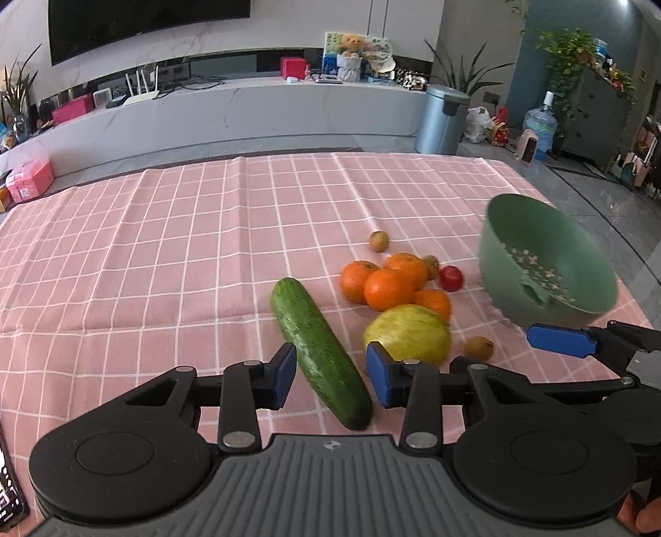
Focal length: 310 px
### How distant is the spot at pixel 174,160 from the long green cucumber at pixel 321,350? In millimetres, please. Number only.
1517

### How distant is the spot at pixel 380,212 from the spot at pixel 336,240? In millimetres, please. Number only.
91

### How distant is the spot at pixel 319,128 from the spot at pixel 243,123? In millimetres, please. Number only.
420

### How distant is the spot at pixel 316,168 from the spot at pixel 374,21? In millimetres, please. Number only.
1608

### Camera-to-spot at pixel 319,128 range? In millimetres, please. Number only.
1616

